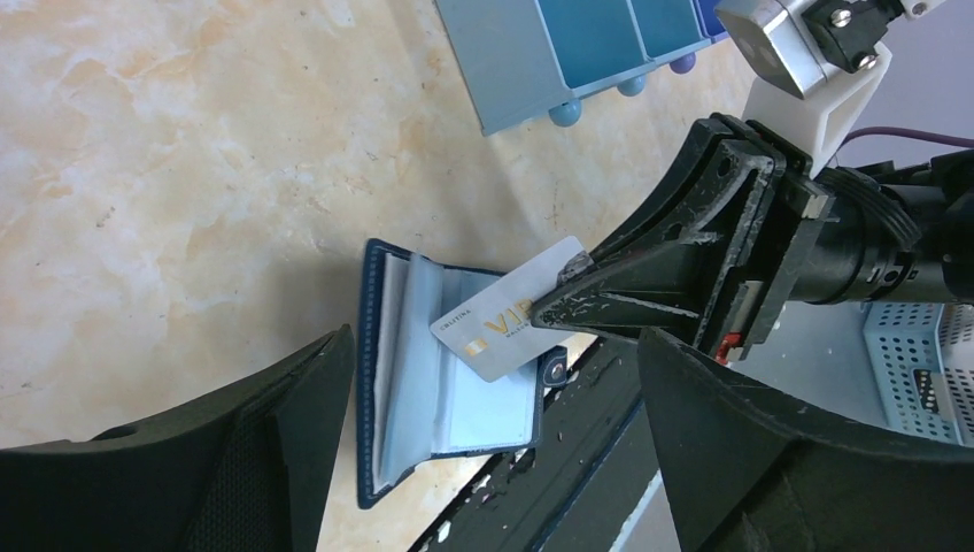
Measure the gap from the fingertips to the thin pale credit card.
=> 106 millimetres from the fingertips.
